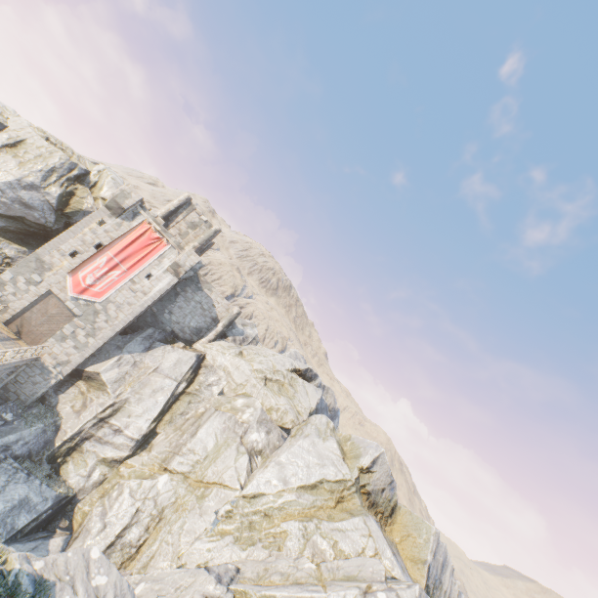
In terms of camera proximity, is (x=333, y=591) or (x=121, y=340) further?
(x=121, y=340)

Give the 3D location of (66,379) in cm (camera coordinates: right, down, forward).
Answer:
(-1946, 674, 2632)

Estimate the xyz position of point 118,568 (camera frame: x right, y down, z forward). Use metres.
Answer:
(-9.65, 14.38, 16.95)

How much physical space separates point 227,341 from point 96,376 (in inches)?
465

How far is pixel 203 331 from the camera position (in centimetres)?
3276

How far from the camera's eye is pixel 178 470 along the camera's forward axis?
21.2 metres

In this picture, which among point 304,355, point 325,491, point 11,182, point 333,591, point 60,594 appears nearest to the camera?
point 60,594

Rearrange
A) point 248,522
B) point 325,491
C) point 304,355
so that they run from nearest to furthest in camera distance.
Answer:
point 248,522
point 325,491
point 304,355

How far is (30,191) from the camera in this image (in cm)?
2603

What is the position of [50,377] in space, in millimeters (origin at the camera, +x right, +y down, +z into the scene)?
(-19900, 6282, 25124)

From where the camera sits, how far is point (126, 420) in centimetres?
2482

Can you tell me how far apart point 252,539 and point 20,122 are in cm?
4068

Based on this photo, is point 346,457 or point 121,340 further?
point 121,340

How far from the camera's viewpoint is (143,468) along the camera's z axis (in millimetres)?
22401

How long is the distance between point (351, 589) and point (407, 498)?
202 feet

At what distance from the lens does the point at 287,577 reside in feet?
49.7

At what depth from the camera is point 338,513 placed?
2021cm

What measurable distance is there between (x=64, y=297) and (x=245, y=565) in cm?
2372

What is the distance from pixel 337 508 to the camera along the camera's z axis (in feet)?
67.6

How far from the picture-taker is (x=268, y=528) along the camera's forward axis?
1847 centimetres

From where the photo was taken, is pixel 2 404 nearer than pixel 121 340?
Yes

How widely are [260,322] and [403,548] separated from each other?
50206mm

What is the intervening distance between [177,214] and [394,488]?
33503 mm
